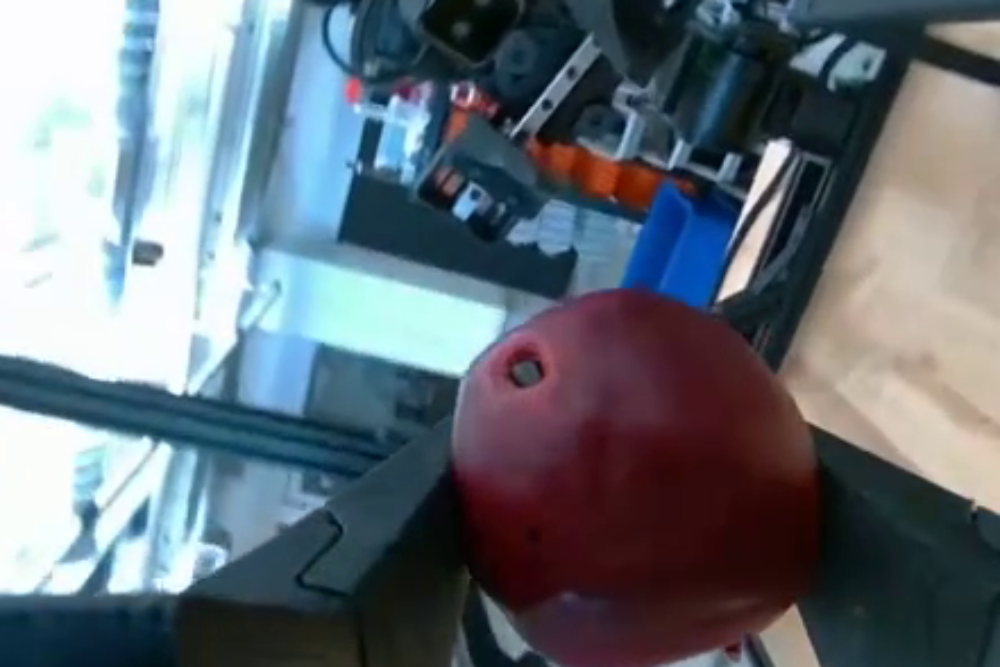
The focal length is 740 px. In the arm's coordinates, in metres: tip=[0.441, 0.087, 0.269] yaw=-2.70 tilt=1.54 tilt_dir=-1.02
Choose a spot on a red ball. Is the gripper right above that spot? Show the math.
Red ball: at (636, 452)
Spot straight below the gripper: right of the picture
Offset right in the picture ≈ 0.018 m, ignoring height (the point only appears left of the landing spot because of the viewpoint)
Offset up in the picture ≈ -0.025 m
Picture right, in the arm's axes = (cos(yaw), sin(yaw)) = (cos(-2.70), sin(-2.70)) = (-0.904, -0.427)
Picture up, in the arm's axes = (-sin(yaw), cos(yaw)) = (0.427, -0.904)
Move = offset right × picture right + offset up × picture up = 0.018 × (-0.904, -0.427) + (-0.025) × (0.427, -0.904) = (-0.027, 0.015) m
New position = tip + move = (0.441, 0.087) + (-0.027, 0.015) = (0.414, 0.102) m
Length of the move = √((-0.027)² + 0.015²) = 0.031 m
Lined up (within 0.02 m)? 0.031 ≥ 0.02, so no
